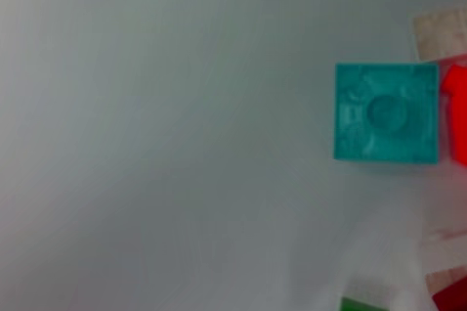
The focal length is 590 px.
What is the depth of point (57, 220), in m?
0.23
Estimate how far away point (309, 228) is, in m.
0.20
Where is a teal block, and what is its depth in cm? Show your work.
Location: (386, 102)
Edges: (386, 65), (386, 160)
Size in the image = 160 - 65 = 95 px
Actual size ≈ 3.1 cm
Distance from the camera = focal length · actual size / size in the image = 590 · 3.1 / 95 = 19.3 cm
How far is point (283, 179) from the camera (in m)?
0.21
